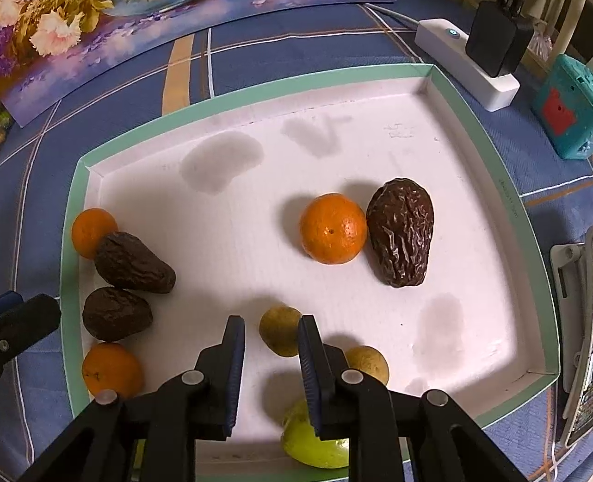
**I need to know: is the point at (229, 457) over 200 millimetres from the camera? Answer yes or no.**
no

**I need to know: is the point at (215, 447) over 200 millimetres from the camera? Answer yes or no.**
no

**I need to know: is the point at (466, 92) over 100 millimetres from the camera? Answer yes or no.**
yes

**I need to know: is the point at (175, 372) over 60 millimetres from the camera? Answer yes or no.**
yes

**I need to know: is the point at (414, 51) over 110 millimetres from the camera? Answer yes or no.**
yes

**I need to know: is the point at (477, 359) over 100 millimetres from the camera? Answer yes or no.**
yes

